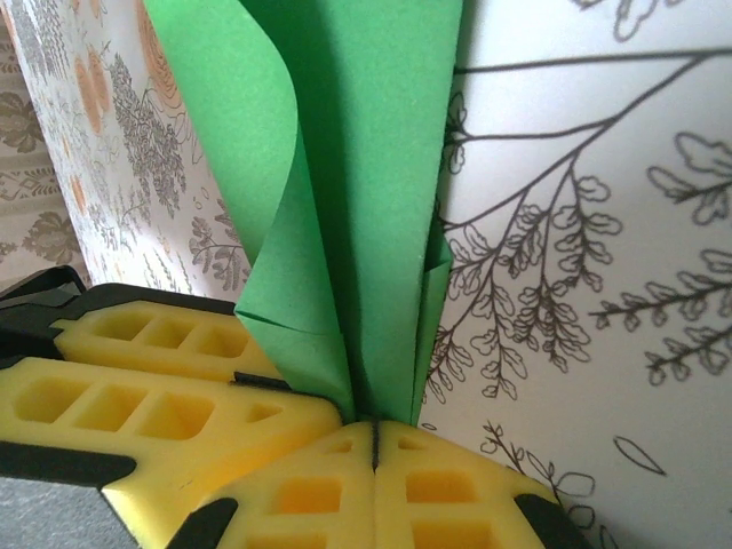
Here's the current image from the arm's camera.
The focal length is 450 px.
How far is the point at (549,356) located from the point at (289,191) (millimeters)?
44
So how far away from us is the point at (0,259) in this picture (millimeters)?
533
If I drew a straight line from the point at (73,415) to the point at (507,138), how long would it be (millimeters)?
81
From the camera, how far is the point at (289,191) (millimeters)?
69
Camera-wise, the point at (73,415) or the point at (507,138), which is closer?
point at (507,138)
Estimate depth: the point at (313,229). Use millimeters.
71
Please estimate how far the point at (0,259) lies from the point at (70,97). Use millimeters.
357
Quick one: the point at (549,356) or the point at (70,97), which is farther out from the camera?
point at (70,97)
